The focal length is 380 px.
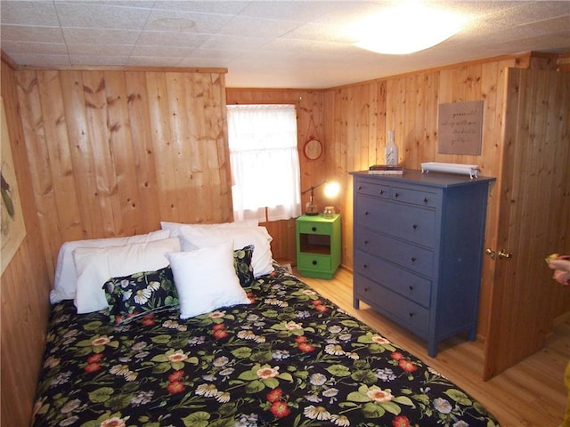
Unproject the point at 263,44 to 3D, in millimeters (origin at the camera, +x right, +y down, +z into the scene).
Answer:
(-113, -882, 1994)

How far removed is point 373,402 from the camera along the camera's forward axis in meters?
1.46

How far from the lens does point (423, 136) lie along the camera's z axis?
130 inches

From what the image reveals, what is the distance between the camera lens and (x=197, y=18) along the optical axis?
1.51 metres

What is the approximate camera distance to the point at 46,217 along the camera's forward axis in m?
2.62

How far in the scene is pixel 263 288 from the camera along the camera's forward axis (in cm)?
254

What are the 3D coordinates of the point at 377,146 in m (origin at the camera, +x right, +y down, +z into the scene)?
(0.92, -0.67, 3.81)

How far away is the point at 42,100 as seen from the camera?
99.3 inches

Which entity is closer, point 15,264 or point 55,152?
point 15,264

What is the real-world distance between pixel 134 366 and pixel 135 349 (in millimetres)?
154

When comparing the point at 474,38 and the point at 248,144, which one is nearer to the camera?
the point at 474,38

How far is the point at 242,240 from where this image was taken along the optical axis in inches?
107

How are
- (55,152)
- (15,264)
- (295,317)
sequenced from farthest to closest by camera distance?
(55,152) > (295,317) > (15,264)

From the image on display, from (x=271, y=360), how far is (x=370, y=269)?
1.82 m

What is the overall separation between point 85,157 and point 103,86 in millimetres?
509

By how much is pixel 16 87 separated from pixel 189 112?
1088 mm

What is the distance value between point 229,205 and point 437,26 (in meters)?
1.99

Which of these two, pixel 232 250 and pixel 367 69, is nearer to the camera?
pixel 232 250

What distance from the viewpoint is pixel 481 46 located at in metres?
2.23

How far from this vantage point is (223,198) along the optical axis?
3.12 m

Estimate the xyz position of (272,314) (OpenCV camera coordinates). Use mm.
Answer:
(-69, 579, 2195)

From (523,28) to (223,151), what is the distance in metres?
2.08

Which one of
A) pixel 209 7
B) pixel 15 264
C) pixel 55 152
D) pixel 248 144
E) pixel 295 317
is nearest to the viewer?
pixel 209 7
